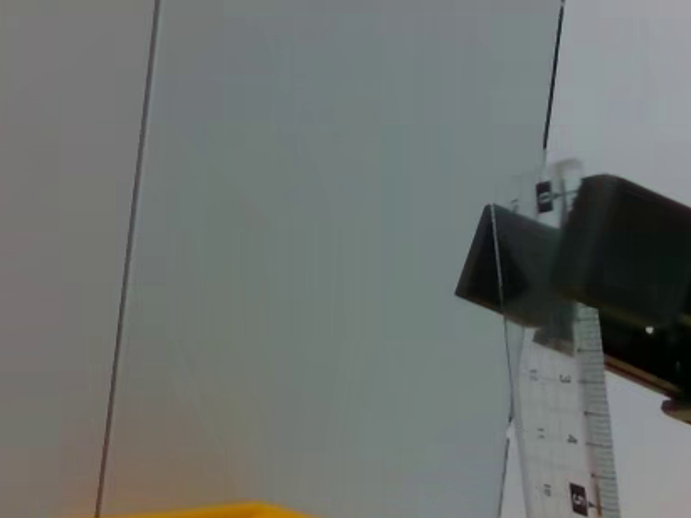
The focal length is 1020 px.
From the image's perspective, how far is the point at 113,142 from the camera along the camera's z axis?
44.3cm

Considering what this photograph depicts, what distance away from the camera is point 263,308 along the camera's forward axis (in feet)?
1.751

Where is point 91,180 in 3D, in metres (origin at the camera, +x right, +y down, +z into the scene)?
(-0.108, -0.034, 0.434)

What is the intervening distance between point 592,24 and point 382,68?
0.782 ft

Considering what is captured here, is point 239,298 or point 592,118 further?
point 592,118

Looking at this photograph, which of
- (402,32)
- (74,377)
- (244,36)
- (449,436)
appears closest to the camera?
(74,377)

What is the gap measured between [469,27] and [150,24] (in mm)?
286

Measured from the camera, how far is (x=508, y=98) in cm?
73.7

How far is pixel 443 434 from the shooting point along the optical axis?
70.0cm

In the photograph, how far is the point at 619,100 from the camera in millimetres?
762

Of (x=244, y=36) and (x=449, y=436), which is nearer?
(x=244, y=36)

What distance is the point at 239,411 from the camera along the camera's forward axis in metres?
0.524

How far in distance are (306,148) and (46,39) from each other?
0.582ft

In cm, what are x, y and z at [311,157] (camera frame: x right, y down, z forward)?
(-1.8, -5.5, 55.9)

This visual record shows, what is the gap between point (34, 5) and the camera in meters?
0.406

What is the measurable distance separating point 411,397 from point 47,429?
29.3cm

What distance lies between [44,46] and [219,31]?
10.5cm

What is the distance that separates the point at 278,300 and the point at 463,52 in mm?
235

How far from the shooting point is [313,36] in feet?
1.814

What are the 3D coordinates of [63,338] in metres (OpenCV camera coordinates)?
(-0.120, 0.034, 0.426)

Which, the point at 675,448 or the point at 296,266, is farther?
the point at 675,448

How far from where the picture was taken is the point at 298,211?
552mm

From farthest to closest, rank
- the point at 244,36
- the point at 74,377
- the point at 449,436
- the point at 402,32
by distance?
the point at 449,436 → the point at 402,32 → the point at 244,36 → the point at 74,377
